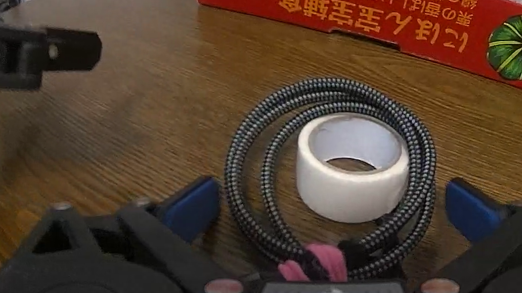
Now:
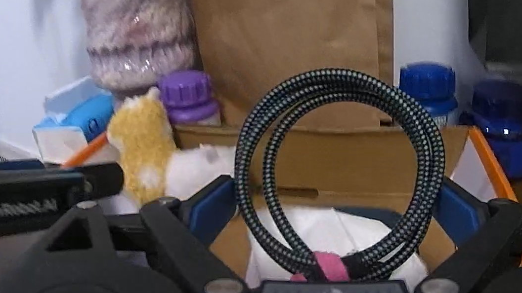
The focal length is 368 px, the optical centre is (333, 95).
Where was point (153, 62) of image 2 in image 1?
out of view
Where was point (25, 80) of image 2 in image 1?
out of view
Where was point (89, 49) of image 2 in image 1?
out of view
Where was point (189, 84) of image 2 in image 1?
out of view
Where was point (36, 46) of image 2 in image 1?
out of view
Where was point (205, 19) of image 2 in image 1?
out of view
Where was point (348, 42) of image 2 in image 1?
out of view
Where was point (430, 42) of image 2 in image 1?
out of view
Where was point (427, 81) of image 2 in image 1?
out of view
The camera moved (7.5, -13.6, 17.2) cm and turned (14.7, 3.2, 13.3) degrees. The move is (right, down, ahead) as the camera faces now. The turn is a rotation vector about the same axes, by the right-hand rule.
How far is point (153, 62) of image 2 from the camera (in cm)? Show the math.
In image 1: out of view, so can't triangulate
Depth ≈ 34.0 cm
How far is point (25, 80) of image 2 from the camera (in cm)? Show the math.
In image 1: out of view, so can't triangulate
Depth ≈ 58.7 cm
